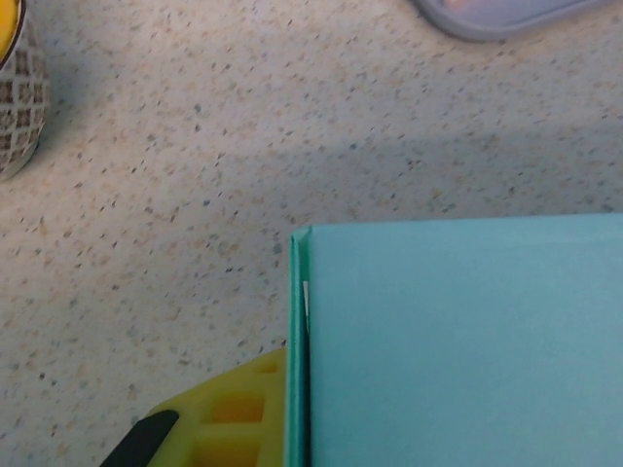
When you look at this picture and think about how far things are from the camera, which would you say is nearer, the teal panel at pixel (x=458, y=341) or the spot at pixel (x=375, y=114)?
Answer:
The teal panel at pixel (x=458, y=341)
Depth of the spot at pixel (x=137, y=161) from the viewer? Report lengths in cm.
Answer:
Around 17.7 centimetres
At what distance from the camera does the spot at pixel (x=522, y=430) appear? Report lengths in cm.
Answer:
Around 4.4 centimetres
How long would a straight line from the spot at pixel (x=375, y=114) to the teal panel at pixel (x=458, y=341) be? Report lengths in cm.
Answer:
Around 15.9 centimetres
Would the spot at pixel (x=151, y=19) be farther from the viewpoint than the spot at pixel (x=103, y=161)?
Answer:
Yep
